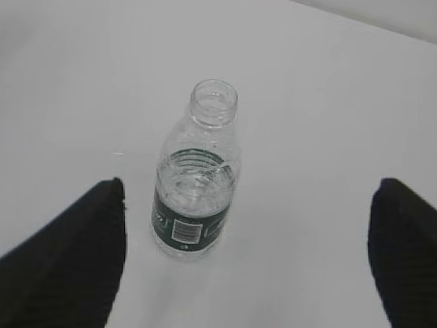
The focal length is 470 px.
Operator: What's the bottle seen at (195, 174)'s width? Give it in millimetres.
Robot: 57 mm
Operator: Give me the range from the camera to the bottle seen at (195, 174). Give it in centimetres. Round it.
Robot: 32 cm
